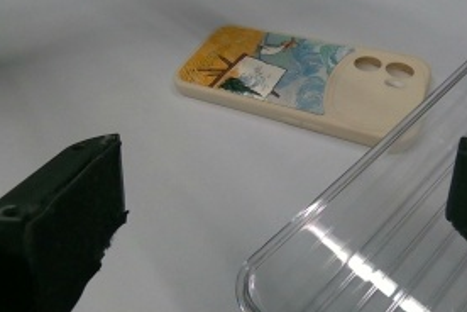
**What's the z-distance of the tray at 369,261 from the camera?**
around 0.170 m

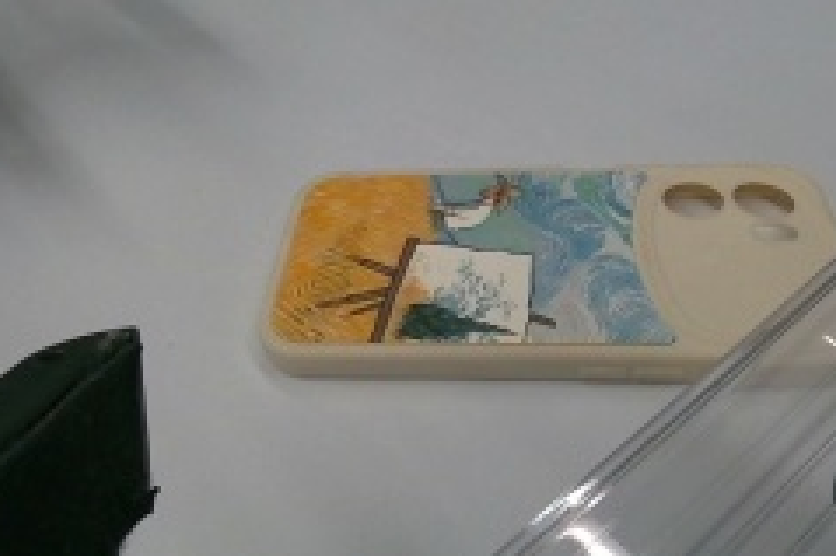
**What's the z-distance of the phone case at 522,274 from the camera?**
around 0.220 m

